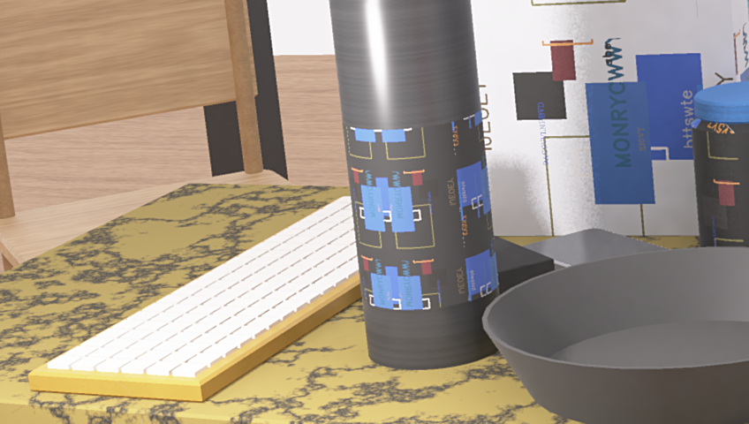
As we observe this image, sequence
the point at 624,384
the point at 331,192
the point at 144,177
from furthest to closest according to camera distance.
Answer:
the point at 144,177, the point at 331,192, the point at 624,384

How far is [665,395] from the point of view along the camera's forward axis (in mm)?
1268

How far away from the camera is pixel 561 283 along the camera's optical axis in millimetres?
1458

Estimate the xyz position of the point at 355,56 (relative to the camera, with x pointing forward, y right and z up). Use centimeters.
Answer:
(140.2, -1.2, 9.5)

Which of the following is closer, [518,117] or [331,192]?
[518,117]

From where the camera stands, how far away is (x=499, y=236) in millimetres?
1730

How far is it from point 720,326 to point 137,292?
18.05 inches

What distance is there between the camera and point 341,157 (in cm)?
558.5

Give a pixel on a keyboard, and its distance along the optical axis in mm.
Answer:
(220, 318), 1538 mm

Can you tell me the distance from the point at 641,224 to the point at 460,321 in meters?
0.295

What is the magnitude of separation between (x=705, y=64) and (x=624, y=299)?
0.801 feet

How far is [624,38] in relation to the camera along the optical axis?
1652mm

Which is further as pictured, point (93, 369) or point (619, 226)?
point (619, 226)

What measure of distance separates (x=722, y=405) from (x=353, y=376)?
0.267 metres

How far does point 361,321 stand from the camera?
1.556 metres

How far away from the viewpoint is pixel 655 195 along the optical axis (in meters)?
1.676

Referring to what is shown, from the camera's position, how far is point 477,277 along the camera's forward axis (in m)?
1.436

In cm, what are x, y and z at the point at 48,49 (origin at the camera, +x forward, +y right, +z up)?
(332.1, -47.2, 23.6)
